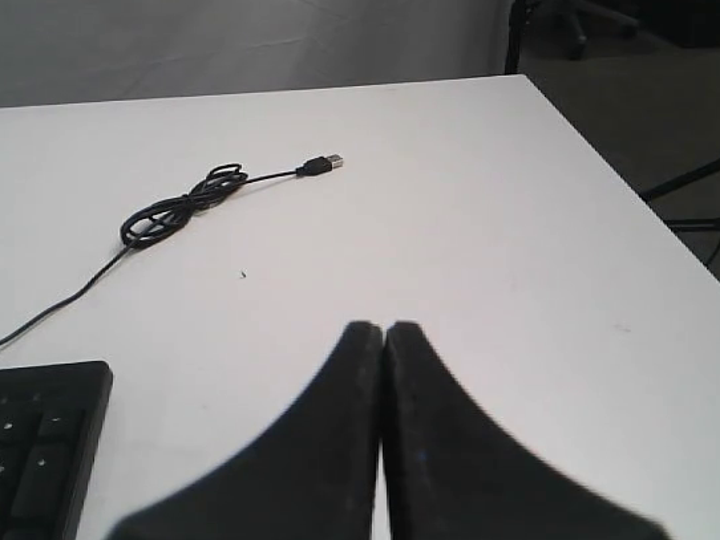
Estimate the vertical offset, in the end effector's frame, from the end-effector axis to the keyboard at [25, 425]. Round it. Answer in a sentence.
The up/down offset of the keyboard at [25, 425] from the tool axis, in the gripper's frame, is 4 in down.
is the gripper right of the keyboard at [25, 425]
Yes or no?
Yes
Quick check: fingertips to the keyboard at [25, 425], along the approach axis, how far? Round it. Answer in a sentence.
To be level with the keyboard at [25, 425], the gripper must still advance 6 in.
